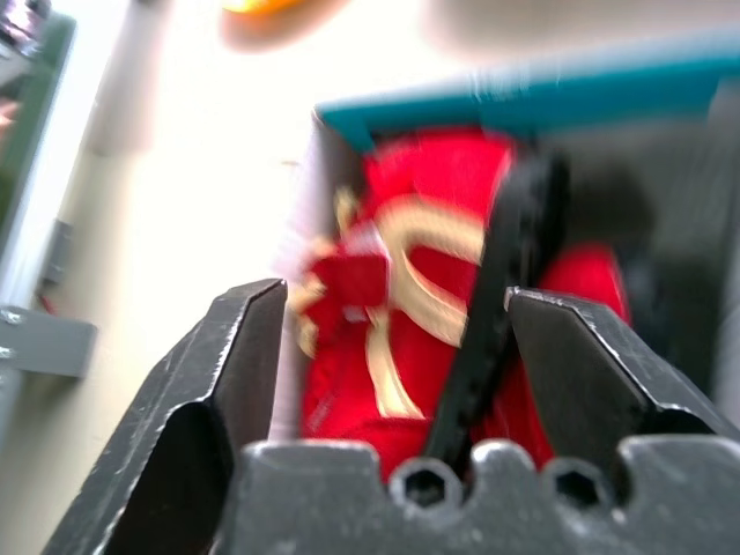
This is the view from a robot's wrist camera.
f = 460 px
### Is pixel x=266, y=301 farther from the camera than pixel x=648, y=434? Write 1 for yes and 0 for no.
1

### Estimate, in the real 3D scene, the distance from pixel x=153, y=426 to pixel x=686, y=398. I need it in m. Leave out the unit.
0.071

### Camera-to-pixel x=575, y=448 range? I need it in m. Leave out the unit.
0.078

### How far does the camera sit from pixel x=686, y=398? I need it in m. Leave out the unit.
0.062

